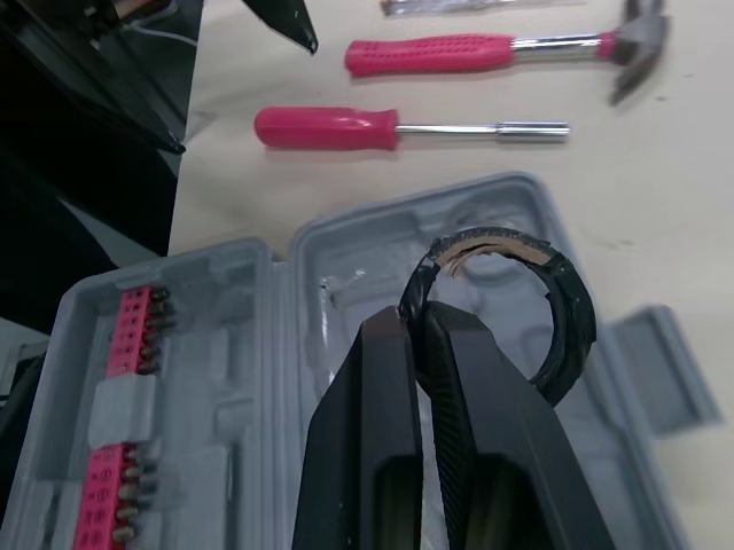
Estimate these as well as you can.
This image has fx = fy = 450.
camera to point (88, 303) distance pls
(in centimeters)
Approx. 24.9 centimetres.
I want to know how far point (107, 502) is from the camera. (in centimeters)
Approx. 19.5 centimetres.
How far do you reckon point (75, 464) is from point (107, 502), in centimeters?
Approx. 3.6 centimetres.
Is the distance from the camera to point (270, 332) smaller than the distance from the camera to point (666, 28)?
Yes.
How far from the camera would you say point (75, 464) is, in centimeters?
Approx. 21.6 centimetres.
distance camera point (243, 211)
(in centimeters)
Approx. 29.0 centimetres.
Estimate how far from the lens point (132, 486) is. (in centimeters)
Approx. 20.2 centimetres.
